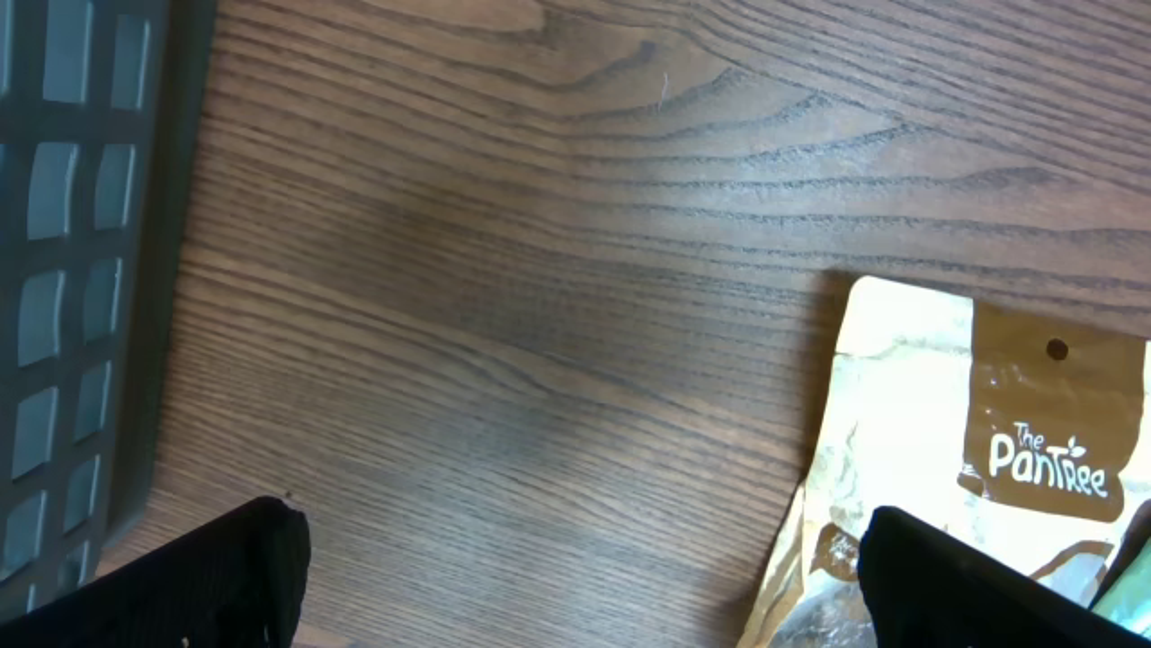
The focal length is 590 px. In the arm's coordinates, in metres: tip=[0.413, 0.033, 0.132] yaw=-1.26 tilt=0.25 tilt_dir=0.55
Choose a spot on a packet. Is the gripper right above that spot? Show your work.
Packet: at (981, 432)
Spot straight below the gripper: (597, 336)
Offset right in the picture ≈ 0.128 m
Offset up in the picture ≈ -0.020 m
Picture right, in the arm's axes = (cos(yaw), sin(yaw)) = (cos(-1.26), sin(-1.26)) = (0.306, -0.952)
Picture up, in the arm's axes = (-sin(yaw), cos(yaw)) = (0.952, 0.306)
Move = offset right × picture right + offset up × picture up = 0.128 × (0.306, -0.952) + (-0.020) × (0.952, 0.306) = (0.020, -0.128) m
Goal = tip + move = (0.413, 0.033) + (0.020, -0.128) = (0.433, -0.095) m
Length of the move = √(0.020² + (-0.128)²) = 0.130 m
Lined up (within 0.02 m)? 0.130 ≥ 0.02, so no
